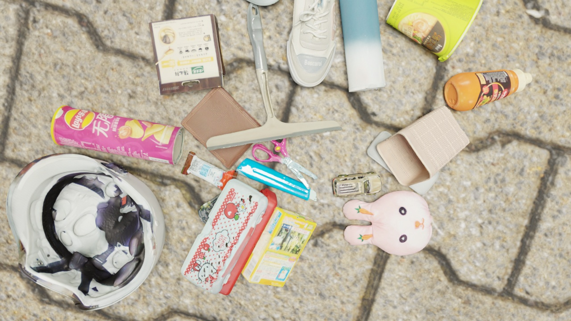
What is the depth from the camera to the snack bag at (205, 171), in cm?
74.1
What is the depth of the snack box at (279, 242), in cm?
73.9
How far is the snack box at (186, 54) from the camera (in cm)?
71.2
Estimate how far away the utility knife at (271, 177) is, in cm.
75.4
